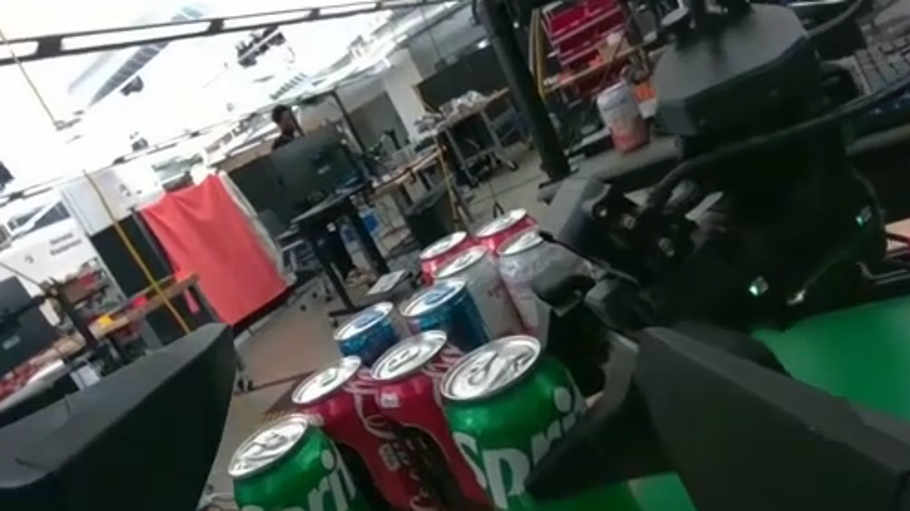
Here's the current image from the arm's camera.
- Should a rope on the green can seen at (303, 508) be pulled rightwards to centre it in the frame?
- Yes
- If a person described the red cola can seen at (332, 396) as being to the left of the Coke can seen at (475, 254) here, did they make an error?
- No
- An instruction says 'move ___ from the Coke can seen at (475, 254) to reach the red cola can seen at (332, 396)' in the camera's view. Which word would make it wrong, left or right?
- Right
- Were both items moved onto the same ray from the camera without changing their distances, which would be the occluder, the Coke can seen at (475, 254) or the green can seen at (303, 508)?
- The green can
